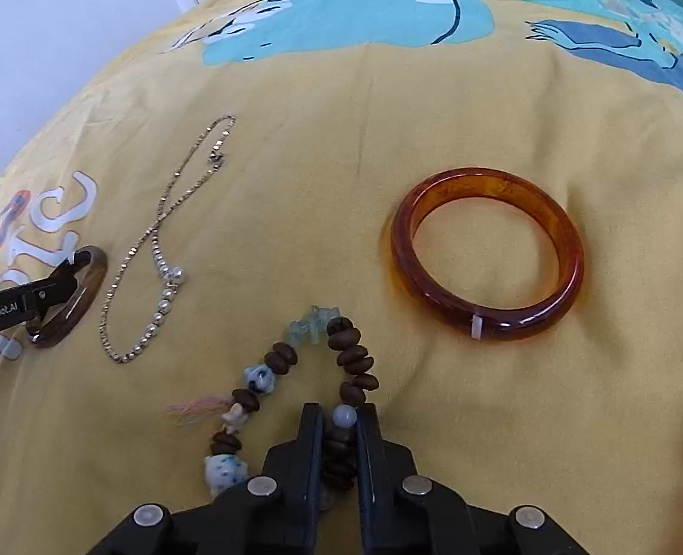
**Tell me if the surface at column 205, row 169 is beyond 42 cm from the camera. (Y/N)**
N

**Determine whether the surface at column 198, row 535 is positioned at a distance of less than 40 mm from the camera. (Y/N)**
N

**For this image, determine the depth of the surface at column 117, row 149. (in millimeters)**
259 mm

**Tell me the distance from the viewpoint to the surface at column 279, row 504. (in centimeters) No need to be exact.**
7 cm

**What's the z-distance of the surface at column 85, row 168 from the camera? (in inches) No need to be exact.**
10 in

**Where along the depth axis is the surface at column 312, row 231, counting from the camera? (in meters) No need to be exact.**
0.15 m

